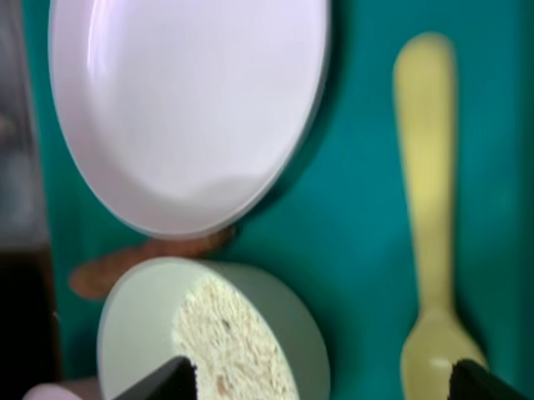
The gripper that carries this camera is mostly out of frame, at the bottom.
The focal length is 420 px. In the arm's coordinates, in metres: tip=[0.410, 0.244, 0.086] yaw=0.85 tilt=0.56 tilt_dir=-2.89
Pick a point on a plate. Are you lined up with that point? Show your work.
Plate: at (186, 76)
Going straight down, the gripper lands at: (414, 296)
Error right in the picture ≈ -0.125 m
Error up in the picture ≈ 0.099 m
Picture right, in the arm's axes = (cos(yaw), sin(yaw)) = (cos(0.85), sin(0.85)) = (0.660, 0.751)
Picture up, in the arm's axes = (-sin(yaw), cos(yaw)) = (-0.751, 0.660)
Move = error right × picture right + error up × picture up = -0.125 × (0.660, 0.751) + 0.099 × (-0.751, 0.660) = (-0.157, -0.029) m
Target = tip + move = (0.410, 0.244) + (-0.157, -0.029) = (0.253, 0.215) m
Distance to move = √((-0.157)² + (-0.029)²) = 0.160 m
Lined up (within 0.02 m)? 0.160 ≥ 0.02, so no
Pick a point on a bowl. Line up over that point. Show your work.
Bowl: at (135, 346)
Going straight down, the gripper lands at: (414, 296)
Error right in the picture ≈ -0.142 m
Error up in the picture ≈ -0.042 m
Picture right, in the arm's axes = (cos(yaw), sin(yaw)) = (cos(0.85), sin(0.85)) = (0.660, 0.751)
Picture up, in the arm's axes = (-sin(yaw), cos(yaw)) = (-0.751, 0.660)
Move = error right × picture right + error up × picture up = -0.142 × (0.660, 0.751) + (-0.042) × (-0.751, 0.660) = (-0.062, -0.134) m
Target = tip + move = (0.410, 0.244) + (-0.062, -0.134) = (0.348, 0.110) m
Distance to move = √((-0.062)² + (-0.134)²) = 0.148 m
Lined up already (within 0.02 m)? 0.148 ≥ 0.02, so no
